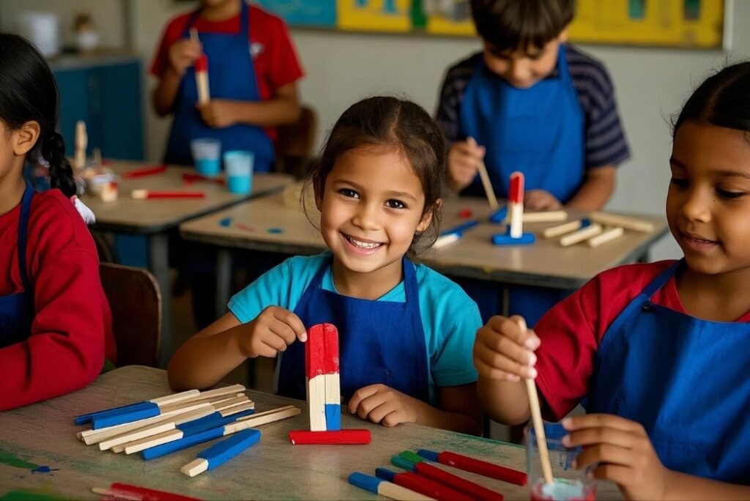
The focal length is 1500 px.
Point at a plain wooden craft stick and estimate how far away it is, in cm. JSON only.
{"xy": [537, 420], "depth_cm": 146.5}
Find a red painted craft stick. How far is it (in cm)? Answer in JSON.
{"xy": [480, 467], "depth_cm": 161.4}
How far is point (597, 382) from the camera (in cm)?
179.0
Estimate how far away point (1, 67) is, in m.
2.034
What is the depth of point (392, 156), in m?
1.887
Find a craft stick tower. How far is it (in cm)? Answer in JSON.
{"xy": [324, 392], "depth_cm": 171.6}
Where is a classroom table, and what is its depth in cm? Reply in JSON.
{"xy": [446, 260], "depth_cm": 247.3}
